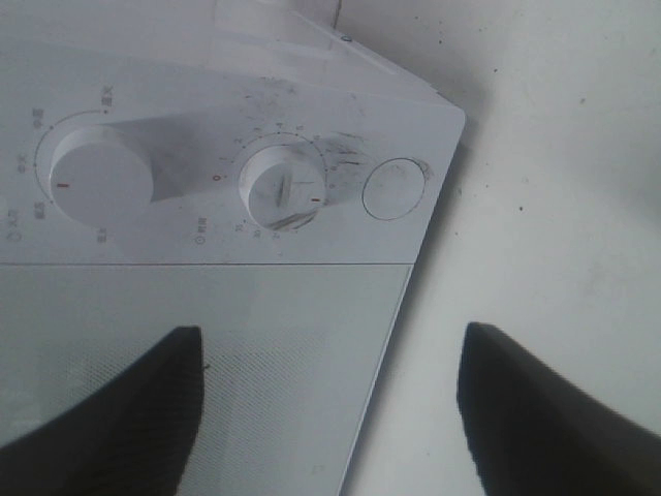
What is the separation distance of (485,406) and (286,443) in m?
0.258

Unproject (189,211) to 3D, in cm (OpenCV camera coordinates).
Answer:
(-6.4, -0.7, 23.4)

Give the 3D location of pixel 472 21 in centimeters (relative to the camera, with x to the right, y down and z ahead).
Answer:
(7.8, -11.4, 28.7)

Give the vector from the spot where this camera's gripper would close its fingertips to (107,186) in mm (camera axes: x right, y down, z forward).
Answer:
(-86, -47, 80)

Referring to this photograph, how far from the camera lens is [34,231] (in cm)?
21.7

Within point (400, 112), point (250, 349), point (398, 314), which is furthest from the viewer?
point (398, 314)

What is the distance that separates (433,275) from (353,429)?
124 mm

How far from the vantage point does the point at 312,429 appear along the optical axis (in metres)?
0.336

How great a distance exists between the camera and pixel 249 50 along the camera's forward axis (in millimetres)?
251

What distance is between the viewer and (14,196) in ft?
0.680

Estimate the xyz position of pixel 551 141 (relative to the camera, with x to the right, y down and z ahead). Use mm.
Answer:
(97, -38, 230)

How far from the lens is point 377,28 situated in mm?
391

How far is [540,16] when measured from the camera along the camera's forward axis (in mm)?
240

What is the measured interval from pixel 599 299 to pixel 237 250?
0.160m

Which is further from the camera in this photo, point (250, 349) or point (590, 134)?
point (250, 349)

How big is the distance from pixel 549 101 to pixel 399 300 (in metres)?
0.137

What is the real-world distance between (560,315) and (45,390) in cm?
24.4

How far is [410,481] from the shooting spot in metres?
0.329

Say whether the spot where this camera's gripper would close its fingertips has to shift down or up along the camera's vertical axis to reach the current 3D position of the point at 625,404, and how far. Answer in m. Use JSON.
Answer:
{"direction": "down", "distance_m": 0.034}

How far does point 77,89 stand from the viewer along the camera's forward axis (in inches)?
7.71

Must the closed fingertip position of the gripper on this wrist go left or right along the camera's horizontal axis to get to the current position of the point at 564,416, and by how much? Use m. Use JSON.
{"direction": "right", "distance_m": 0.035}

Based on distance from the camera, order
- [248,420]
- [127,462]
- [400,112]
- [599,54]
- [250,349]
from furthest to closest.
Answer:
[248,420] → [250,349] → [400,112] → [599,54] → [127,462]

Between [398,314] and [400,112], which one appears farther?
[398,314]

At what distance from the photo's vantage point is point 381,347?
0.322 meters

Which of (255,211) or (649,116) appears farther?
(255,211)

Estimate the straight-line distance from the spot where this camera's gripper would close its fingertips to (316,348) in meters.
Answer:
0.189

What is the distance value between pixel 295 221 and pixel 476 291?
0.106 meters
